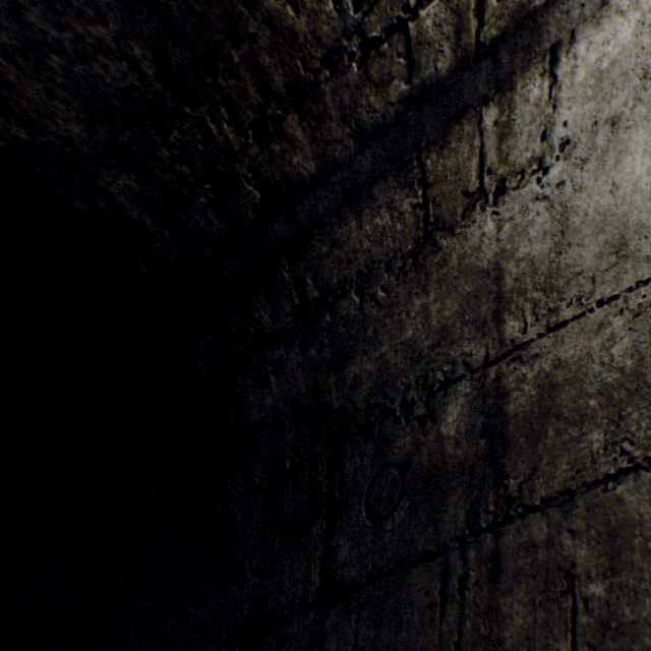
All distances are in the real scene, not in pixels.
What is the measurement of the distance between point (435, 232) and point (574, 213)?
25 cm

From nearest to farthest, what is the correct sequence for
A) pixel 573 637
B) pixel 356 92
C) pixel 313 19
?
pixel 313 19 → pixel 356 92 → pixel 573 637

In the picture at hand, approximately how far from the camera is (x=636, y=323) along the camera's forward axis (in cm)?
59

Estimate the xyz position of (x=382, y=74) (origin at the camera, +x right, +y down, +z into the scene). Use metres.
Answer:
(0.09, -0.38, 0.49)

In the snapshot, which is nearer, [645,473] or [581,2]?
[581,2]

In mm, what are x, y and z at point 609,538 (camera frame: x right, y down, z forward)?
(486, 364, 556)

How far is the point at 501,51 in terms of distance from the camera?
0.49m

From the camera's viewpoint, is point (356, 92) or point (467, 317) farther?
point (467, 317)

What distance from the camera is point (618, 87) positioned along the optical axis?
0.53m

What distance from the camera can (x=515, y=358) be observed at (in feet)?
2.12

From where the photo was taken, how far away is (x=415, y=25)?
18.3 inches

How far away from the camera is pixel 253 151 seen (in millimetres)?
526

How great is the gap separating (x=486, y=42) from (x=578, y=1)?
5.0 inches

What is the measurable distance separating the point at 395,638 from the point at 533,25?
108cm

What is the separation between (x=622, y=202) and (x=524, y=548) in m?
0.65

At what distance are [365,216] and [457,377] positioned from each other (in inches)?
14.9

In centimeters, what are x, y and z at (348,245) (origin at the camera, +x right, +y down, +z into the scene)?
(4, -15, 63)

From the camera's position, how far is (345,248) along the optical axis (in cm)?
63

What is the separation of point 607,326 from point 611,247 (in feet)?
0.48

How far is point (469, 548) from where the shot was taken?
636 mm

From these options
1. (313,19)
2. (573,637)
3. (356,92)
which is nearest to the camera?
(313,19)

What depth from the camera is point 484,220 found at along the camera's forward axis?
2.01 feet

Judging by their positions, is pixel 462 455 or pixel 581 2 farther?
pixel 462 455
